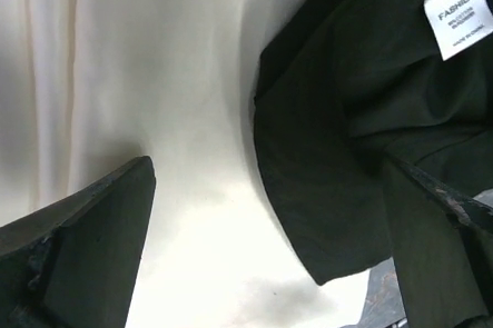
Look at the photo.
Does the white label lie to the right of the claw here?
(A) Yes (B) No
(A)

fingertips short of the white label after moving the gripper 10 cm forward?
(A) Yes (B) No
(B)

